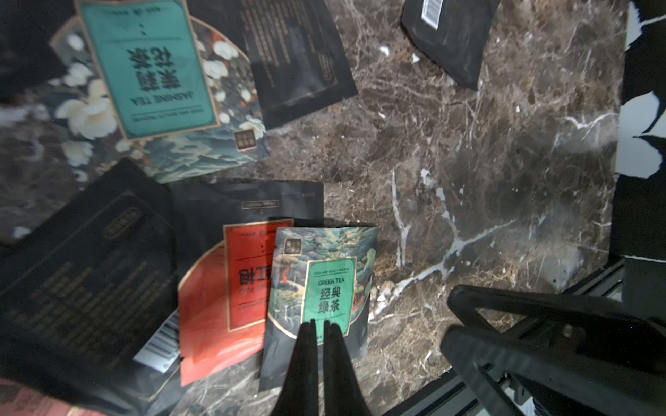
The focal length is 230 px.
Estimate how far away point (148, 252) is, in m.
0.104
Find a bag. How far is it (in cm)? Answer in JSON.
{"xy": [322, 259], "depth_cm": 14.0}
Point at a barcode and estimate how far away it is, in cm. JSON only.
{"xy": [158, 354], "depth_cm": 10.6}
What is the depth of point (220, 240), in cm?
11.7
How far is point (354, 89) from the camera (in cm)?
14.1
